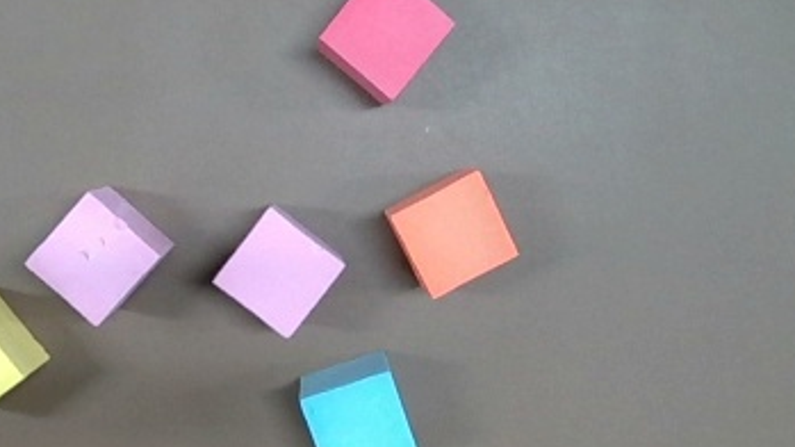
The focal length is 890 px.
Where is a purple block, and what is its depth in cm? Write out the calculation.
Pixel: (281, 270)
Edges: (250, 311), (309, 233)
Apparent size = √((309 − 250)² + (311 − 233)²) = 98 px
Real size ≈ 6.1 cm
Distance = focal length × real size ÷ apparent size = 890 × 6.1 ÷ 98 = 55.4 cm
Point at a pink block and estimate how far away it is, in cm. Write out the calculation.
Pixel: (388, 30)
Edges: (347, 4), (422, 63)
Apparent size = √((422 − 347)² + (63 − 4)²) = 95 px
Real size ≈ 5.7 cm
Distance = focal length × real size ÷ apparent size = 890 × 5.7 ÷ 95 = 53.4 cm
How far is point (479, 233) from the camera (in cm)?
54.7
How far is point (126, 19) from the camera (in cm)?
58.3
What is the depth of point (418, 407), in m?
0.62
